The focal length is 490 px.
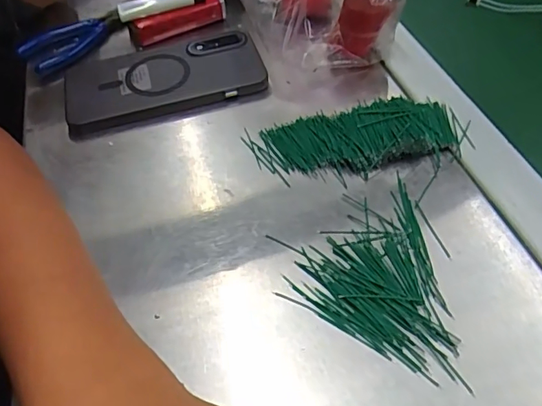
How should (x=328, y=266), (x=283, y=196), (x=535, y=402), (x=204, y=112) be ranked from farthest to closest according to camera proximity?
(x=204, y=112), (x=283, y=196), (x=328, y=266), (x=535, y=402)

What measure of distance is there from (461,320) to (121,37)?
40.1cm

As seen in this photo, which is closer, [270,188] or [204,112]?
[270,188]

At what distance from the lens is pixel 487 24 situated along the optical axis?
474 mm

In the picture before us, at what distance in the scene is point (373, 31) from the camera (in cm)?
39.8

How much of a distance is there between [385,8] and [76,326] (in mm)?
319

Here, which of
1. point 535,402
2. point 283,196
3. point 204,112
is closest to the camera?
point 535,402

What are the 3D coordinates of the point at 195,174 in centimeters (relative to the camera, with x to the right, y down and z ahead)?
(-5.4, -2.1, 34.5)

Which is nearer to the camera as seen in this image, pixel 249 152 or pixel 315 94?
pixel 249 152

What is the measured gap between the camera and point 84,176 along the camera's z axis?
0.346m

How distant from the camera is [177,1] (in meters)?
0.441

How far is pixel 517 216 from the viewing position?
0.314 m

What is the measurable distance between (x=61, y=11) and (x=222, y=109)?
0.268m

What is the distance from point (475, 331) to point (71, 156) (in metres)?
0.292

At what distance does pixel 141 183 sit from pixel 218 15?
21.0 cm

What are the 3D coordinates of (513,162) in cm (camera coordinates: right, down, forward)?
(16.0, -2.7, 33.3)

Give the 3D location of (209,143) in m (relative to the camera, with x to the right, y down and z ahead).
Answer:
(-0.046, -0.045, 0.363)

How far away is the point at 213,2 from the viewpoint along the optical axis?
17.83 inches

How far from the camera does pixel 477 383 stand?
250mm

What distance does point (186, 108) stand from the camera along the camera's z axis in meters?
0.388

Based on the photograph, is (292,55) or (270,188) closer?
(270,188)

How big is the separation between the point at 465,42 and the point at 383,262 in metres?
0.305

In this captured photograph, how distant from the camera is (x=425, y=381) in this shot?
0.252 metres
